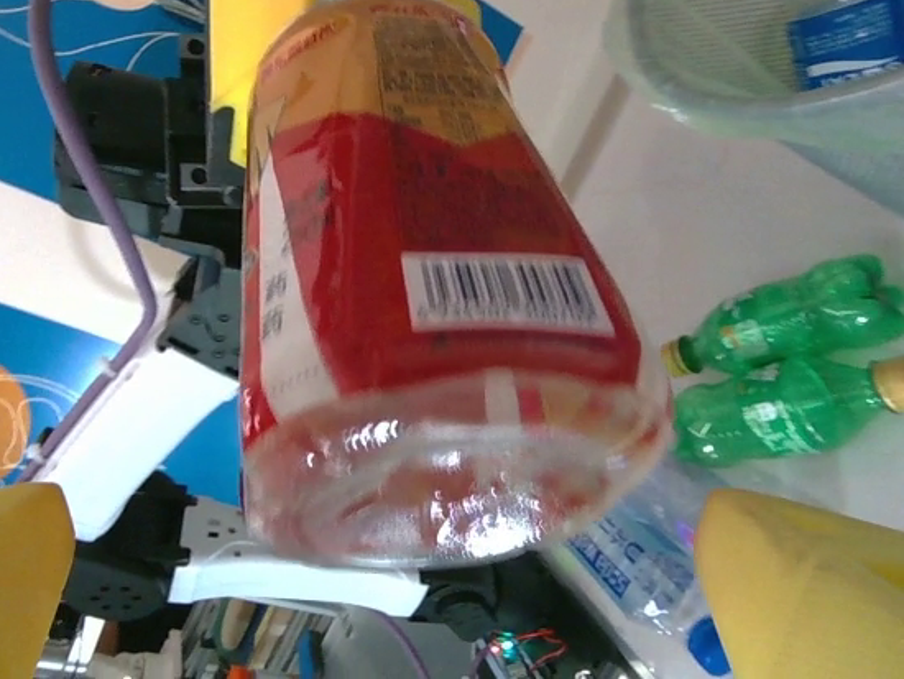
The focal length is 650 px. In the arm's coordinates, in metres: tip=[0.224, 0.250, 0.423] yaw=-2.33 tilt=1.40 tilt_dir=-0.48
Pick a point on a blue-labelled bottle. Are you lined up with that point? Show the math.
Blue-labelled bottle: pixel (847, 38)
Going straight down, the gripper lands at: (384, 515)
Offset right in the picture ≈ 0.081 m
Offset up in the picture ≈ 0.267 m
Picture right, in the arm's axes = (cos(yaw), sin(yaw)) = (cos(-2.33), sin(-2.33)) = (-0.688, -0.725)
Picture up, in the arm's axes = (-sin(yaw), cos(yaw)) = (0.725, -0.688)
Move = offset right · picture right + offset up · picture up = 0.081 · (-0.688, -0.725) + 0.267 · (0.725, -0.688) = (0.138, -0.242) m
New position = tip + move = (0.224, 0.250) + (0.138, -0.242) = (0.362, 0.008) m
Distance to move = √(0.138² + (-0.242)²) = 0.279 m
Lined up (within 0.02 m)? 0.279 ≥ 0.02, so no
